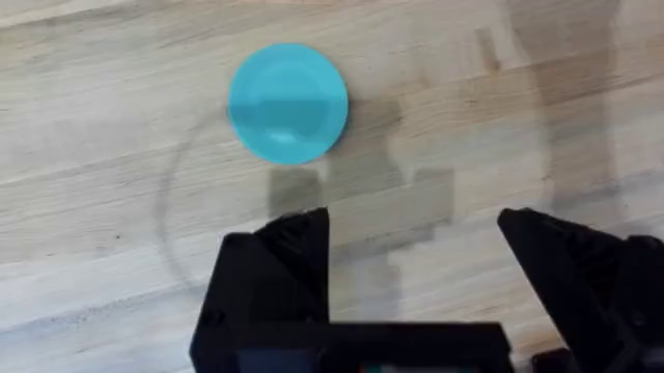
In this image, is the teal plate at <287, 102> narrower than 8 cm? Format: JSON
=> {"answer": false}
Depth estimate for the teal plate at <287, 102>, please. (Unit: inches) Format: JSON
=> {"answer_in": 14.6}
